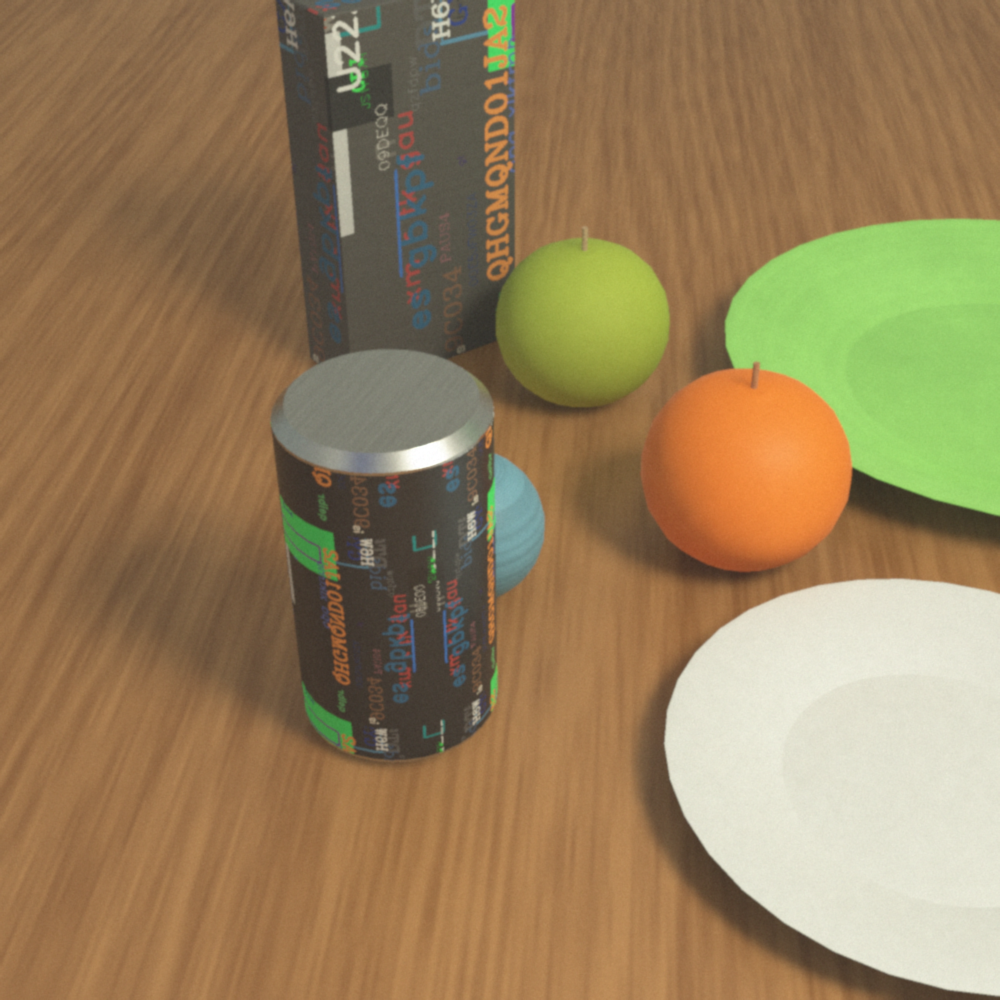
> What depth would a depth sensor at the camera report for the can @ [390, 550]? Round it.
about 42 cm
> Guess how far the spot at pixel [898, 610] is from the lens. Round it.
about 52 cm
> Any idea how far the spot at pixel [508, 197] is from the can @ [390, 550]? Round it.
about 29 cm
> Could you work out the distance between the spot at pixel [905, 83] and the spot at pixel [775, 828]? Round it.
about 69 cm
